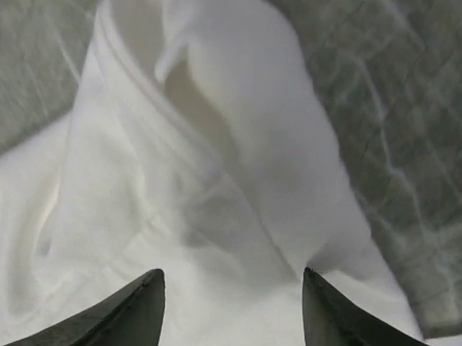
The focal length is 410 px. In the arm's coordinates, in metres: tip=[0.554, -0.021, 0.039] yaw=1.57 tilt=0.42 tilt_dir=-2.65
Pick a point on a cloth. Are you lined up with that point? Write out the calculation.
Cloth: at (190, 165)
Spot straight below the gripper: (241, 256)
Offset right in the image ≈ -0.017 m
Offset up in the image ≈ 0.038 m
Image right, in the arm's axes = (cos(yaw), sin(yaw)) = (cos(1.57), sin(1.57)) = (0.001, 1.000)
Image up, in the arm's axes = (-sin(yaw), cos(yaw)) = (-1.000, 0.001)
Move = offset right × image right + offset up × image up = -0.017 × (0.001, 1.000) + 0.038 × (-1.000, 0.001) = (-0.038, -0.017) m
Target = tip + move = (0.554, -0.021) + (-0.038, -0.017) = (0.516, -0.038) m
Length of the move = √((-0.038)² + (-0.017)²) = 0.042 m
Lined up (within 0.02 m)? 0.042 ≥ 0.02, so no
